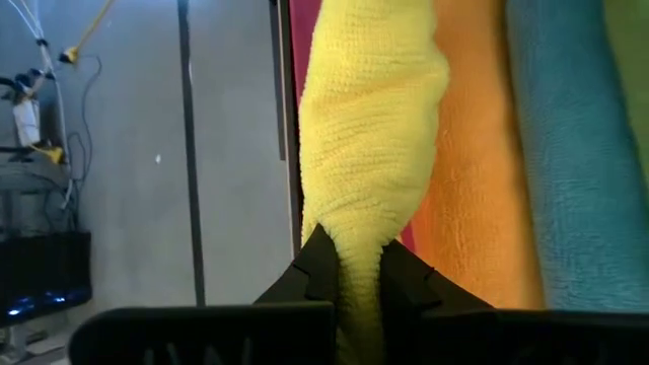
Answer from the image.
Prompt: Is the rolled yellow microfiber towel at (370, 142) nearer the camera than the spot at (257, 277), or is it the reverse?
Response: the rolled yellow microfiber towel at (370, 142)

Prompt: camera to the spot at (126, 238) distance pls
Response: 1.91 metres

Prompt: In this image, which is closer: the spot at (134, 19) or the spot at (246, 248)?
Response: the spot at (246, 248)

